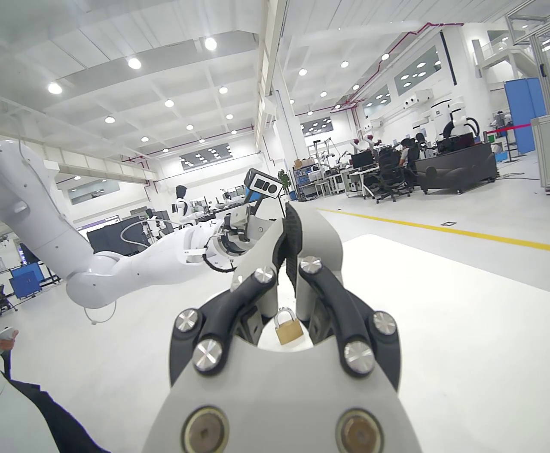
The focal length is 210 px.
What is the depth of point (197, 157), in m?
6.853
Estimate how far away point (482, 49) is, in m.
4.307
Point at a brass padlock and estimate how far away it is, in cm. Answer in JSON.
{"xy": [289, 330], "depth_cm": 37.7}
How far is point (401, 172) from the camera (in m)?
4.055
